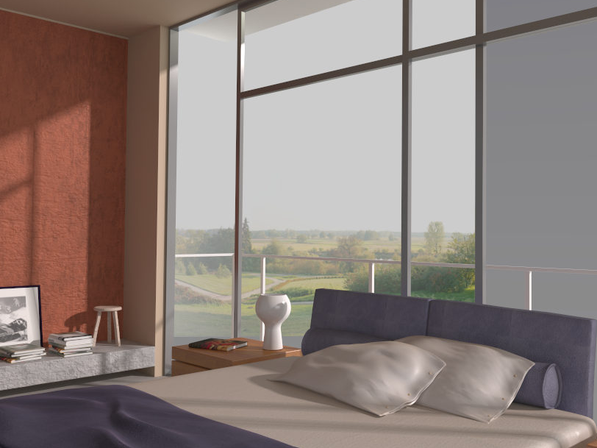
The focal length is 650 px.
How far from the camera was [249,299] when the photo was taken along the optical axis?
74.8 ft

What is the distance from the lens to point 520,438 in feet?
7.59

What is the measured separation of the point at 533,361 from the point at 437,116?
21.4 metres

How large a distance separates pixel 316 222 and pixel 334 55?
597 centimetres

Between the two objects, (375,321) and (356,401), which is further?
(375,321)

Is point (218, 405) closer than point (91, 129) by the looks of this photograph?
Yes

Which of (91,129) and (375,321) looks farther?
(91,129)

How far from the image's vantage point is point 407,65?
13.1 ft

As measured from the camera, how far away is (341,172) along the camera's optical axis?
2307cm

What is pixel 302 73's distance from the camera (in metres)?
23.0

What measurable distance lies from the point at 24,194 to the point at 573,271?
4412mm

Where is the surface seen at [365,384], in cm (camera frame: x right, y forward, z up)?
(29, 278, -68)

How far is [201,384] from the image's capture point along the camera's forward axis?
3.14 meters

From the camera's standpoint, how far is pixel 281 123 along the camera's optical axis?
2294cm

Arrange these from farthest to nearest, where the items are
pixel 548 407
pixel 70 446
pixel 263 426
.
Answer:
1. pixel 548 407
2. pixel 263 426
3. pixel 70 446

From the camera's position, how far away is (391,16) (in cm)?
2326

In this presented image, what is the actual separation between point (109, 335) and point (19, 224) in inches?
50.0

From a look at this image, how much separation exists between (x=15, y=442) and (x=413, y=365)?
158cm

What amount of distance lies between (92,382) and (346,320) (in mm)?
2894

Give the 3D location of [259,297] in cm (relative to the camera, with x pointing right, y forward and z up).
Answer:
(-24, 408, -46)

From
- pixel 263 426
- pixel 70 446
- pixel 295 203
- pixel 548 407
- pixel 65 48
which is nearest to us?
pixel 70 446

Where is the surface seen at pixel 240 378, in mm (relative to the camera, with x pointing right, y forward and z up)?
(-286, 3268, -768)

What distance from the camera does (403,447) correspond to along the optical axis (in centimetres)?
223
